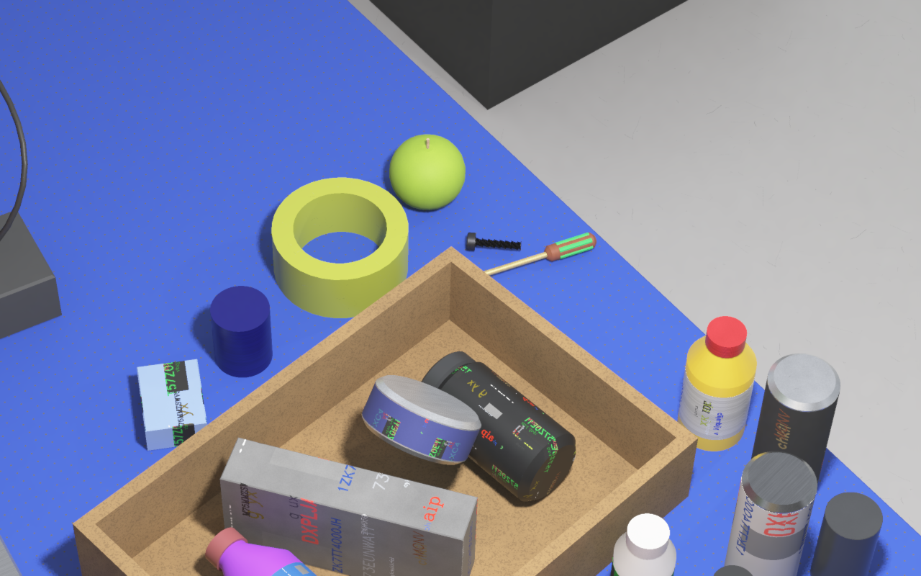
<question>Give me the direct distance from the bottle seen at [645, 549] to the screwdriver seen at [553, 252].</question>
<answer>around 0.36 m</answer>
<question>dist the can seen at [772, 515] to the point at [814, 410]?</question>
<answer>around 0.10 m</answer>
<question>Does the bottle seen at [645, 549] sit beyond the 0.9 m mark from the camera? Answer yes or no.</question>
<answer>yes</answer>
